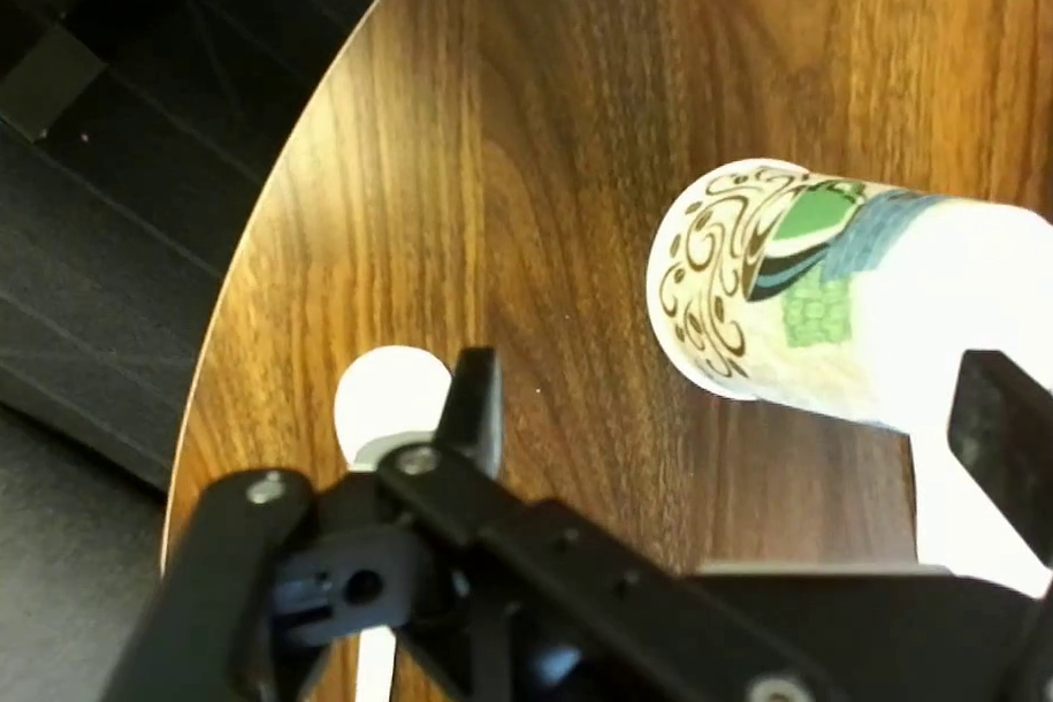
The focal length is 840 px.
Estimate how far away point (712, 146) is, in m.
0.302
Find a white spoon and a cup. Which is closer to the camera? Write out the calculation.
White spoon: at (397, 378), depth ≈ 27.0 cm
Cup: at (831, 280), depth ≈ 21.8 cm
Depths: 21.8 < 27.0
Closer: cup
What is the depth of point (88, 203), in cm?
118.2
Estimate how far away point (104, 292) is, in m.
1.203
